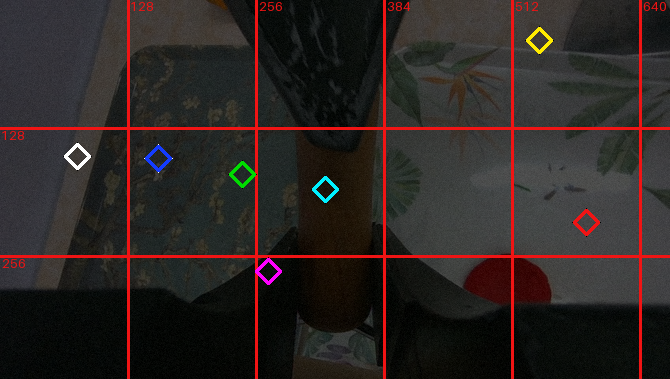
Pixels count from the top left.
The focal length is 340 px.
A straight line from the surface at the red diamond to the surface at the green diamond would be 32.2 centimeters long.
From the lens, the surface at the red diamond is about 27.2 centimeters away.
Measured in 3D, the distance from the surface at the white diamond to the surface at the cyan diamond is 49.9 centimeters.
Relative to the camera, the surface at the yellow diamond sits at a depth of 31.4 centimeters.
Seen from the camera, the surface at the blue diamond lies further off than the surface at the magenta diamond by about 31.2 centimeters.
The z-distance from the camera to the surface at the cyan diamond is 10.7 centimeters.
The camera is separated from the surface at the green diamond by 36.9 centimeters.
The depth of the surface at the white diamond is 45.7 centimeters.
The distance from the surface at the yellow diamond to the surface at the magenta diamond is 34.1 centimeters.
